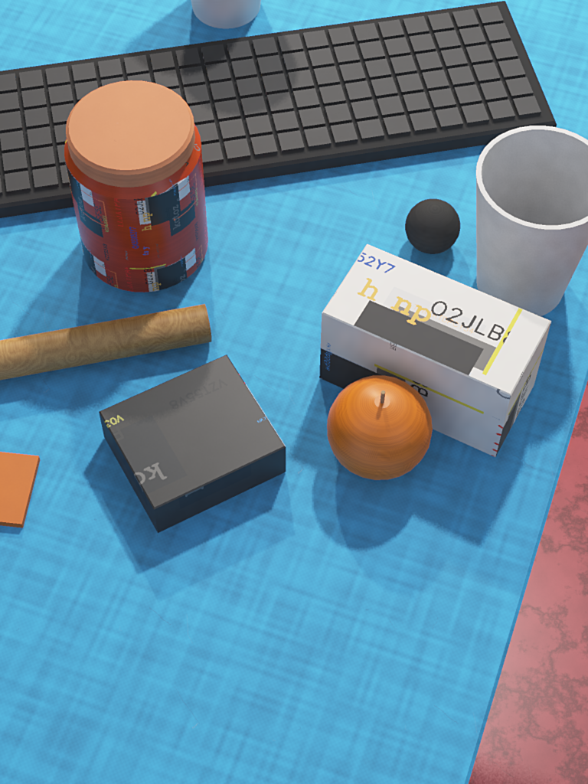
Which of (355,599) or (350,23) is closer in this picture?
(355,599)

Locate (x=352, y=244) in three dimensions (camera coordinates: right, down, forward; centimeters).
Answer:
(4.0, -10.0, 94.6)

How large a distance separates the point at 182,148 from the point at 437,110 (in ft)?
0.771

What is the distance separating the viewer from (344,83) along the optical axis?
100.8 cm

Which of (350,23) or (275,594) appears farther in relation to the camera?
(350,23)

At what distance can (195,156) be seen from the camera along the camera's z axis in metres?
0.855

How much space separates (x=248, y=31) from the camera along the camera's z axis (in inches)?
41.64

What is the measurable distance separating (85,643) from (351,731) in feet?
0.515

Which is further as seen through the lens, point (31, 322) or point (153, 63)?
point (153, 63)

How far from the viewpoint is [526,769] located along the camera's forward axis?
1.610 m

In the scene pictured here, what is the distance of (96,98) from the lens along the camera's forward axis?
0.856 meters

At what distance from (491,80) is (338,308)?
27.6cm

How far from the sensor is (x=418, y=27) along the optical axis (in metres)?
1.036

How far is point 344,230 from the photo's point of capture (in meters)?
0.953

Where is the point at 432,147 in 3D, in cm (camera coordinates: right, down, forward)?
(9.8, -17.2, 98.4)

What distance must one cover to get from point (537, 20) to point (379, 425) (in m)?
0.422

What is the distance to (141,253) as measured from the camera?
882mm

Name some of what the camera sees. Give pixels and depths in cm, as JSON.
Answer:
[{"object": "keyboard", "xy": [292, 98], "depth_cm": 100.0}, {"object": "ball", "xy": [432, 226], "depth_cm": 91.3}]
